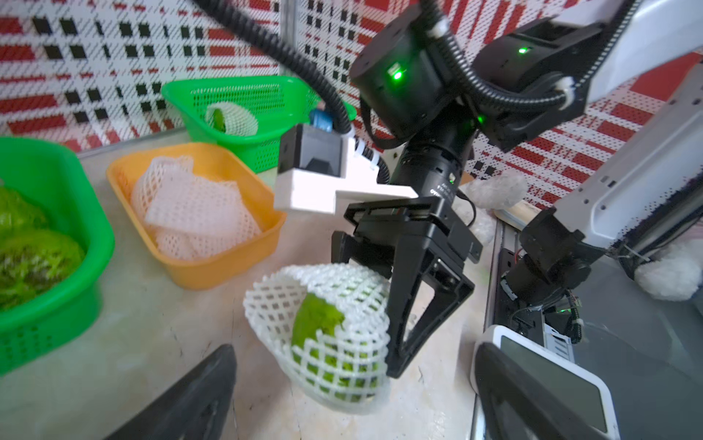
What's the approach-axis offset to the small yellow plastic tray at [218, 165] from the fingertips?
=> Looks like 0.372 m.
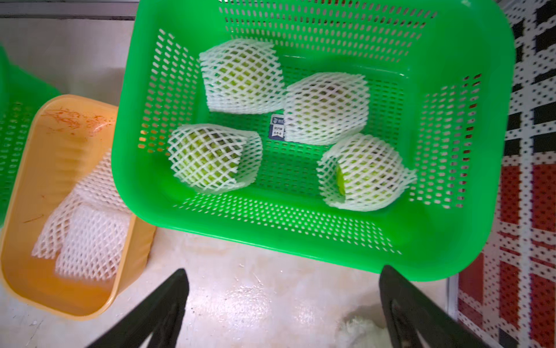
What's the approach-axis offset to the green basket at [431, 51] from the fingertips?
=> Looks like 0.205 m.
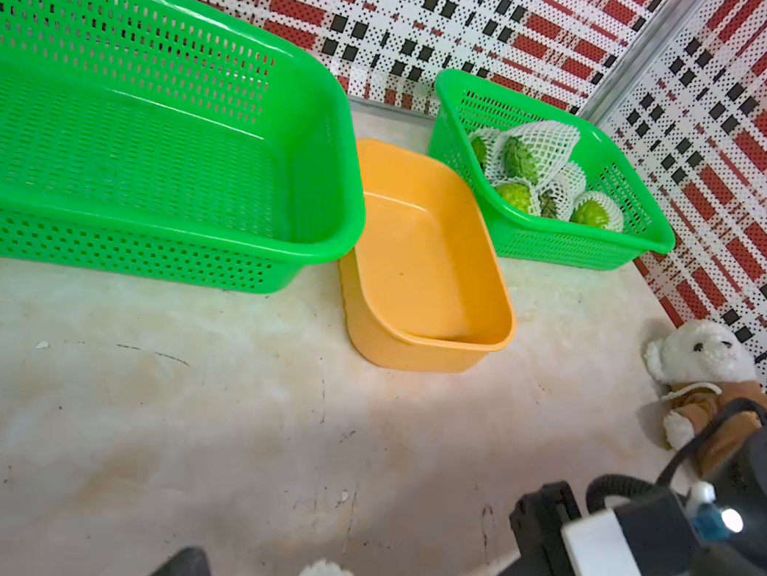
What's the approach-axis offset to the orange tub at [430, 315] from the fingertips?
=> Looks like 0.389 m.
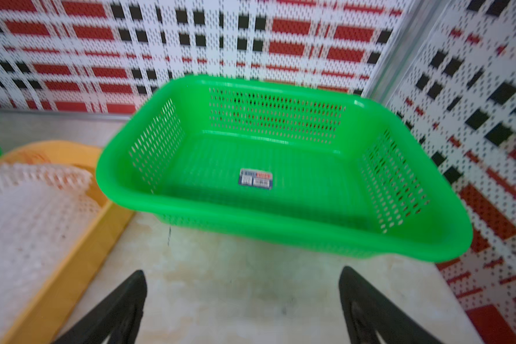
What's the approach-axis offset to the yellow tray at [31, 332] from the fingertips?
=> Looks like 0.019 m.
